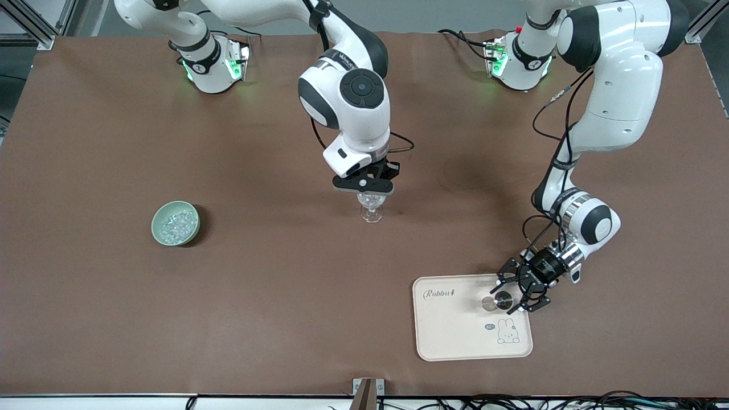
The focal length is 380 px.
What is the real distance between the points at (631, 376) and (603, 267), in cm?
28.0
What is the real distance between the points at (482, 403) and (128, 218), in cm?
112.7
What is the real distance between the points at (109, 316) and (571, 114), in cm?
153.3
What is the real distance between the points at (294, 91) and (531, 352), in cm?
107.6
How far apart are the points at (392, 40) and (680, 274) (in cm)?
114.9
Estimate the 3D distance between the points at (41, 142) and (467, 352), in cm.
148.3
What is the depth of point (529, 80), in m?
1.24
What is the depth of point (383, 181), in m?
0.72
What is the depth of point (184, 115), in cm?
126.7
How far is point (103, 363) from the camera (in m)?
1.00
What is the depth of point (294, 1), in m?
0.64
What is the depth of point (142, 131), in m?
1.25
